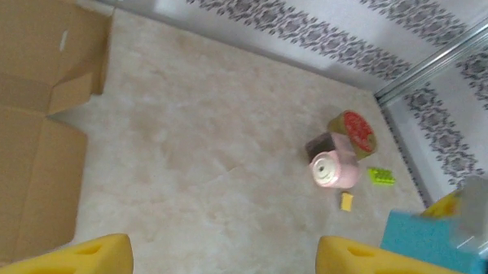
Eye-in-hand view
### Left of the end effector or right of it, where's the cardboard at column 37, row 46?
left

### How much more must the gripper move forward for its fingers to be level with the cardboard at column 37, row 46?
12.9 inches

